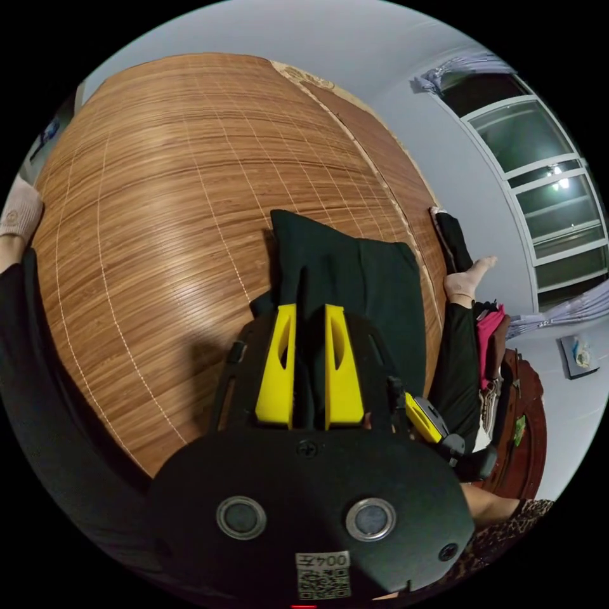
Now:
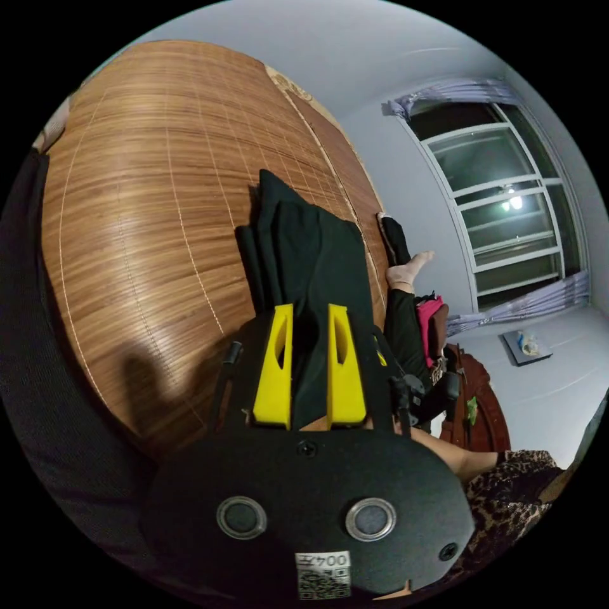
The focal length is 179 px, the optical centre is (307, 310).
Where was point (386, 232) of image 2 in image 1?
[441, 231]
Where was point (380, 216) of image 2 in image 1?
[433, 212]
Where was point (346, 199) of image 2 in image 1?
[393, 201]
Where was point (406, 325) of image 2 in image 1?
[464, 350]
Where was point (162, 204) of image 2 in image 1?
[156, 290]
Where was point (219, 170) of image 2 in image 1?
[218, 217]
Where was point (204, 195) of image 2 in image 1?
[203, 261]
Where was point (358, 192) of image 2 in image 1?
[406, 187]
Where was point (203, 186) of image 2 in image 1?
[201, 248]
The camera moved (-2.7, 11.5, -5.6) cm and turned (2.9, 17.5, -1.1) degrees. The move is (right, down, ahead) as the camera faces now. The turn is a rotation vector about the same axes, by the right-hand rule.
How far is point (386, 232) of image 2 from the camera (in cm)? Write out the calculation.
Match in image 1: (441, 231)
Lens distortion: too large to triangulate
Depth ≈ 92.7 cm
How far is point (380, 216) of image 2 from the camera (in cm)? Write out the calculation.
Match in image 1: (433, 212)
Lens distortion: too large to triangulate
Depth ≈ 93.5 cm
